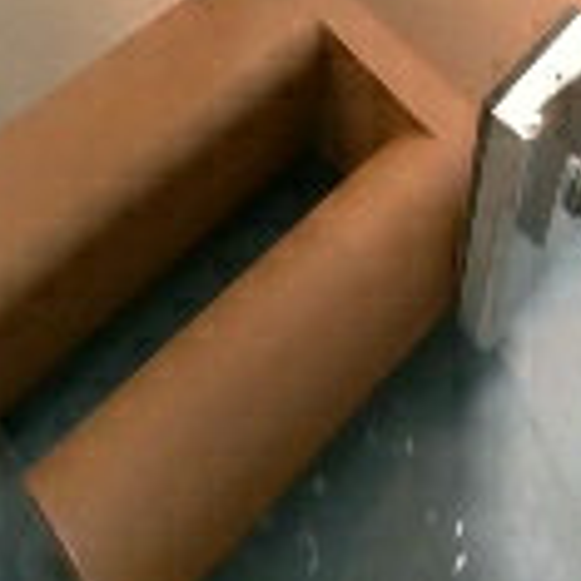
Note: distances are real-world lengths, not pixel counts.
From pixel (101, 250) to pixel (275, 389) it is 3.7cm.
The photo places pixel (32, 290) at a depth of 12.5cm.
Along the camera's viewing axis, pixel (186, 320) is 14.6cm out.
Ranking pixel (290, 325) and pixel (250, 96) by depth, the farther comes out as pixel (250, 96).
